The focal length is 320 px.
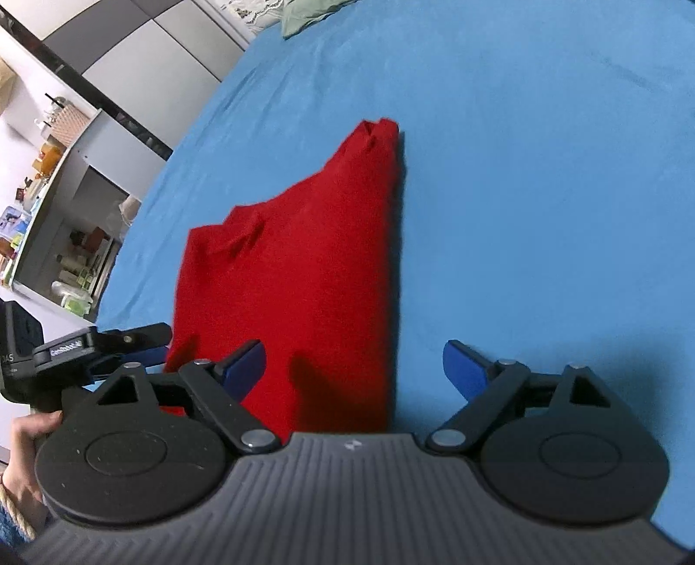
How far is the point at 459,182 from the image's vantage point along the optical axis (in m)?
0.231

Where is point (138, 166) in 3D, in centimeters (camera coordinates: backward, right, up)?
(-75.9, -62.8, 32.9)

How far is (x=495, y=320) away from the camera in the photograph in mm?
172

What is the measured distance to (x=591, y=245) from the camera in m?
0.154

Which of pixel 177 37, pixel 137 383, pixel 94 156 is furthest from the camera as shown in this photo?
pixel 177 37

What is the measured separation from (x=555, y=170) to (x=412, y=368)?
169 mm

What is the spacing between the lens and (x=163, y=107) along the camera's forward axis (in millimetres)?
871

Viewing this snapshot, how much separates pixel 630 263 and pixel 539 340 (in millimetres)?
74

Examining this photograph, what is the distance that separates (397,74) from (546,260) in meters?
0.335

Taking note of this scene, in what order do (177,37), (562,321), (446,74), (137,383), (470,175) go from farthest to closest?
(177,37) > (446,74) > (470,175) > (562,321) > (137,383)

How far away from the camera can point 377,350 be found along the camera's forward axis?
7.11 inches

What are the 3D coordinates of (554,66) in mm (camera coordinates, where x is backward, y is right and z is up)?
(-227, 204, 215)

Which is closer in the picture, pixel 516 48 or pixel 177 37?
pixel 516 48

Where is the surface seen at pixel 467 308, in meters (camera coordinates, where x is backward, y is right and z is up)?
(-0.185, 0.068, -0.018)

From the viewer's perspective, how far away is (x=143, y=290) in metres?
0.470

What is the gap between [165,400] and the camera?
7.9 cm

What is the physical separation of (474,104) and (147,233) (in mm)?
631

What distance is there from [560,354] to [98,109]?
1128 millimetres

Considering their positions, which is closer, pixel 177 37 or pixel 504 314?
pixel 504 314

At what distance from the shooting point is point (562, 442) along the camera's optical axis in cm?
5.0

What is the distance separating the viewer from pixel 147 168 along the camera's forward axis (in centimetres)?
78.6

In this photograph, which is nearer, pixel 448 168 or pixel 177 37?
pixel 448 168

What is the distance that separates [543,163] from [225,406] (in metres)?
0.240
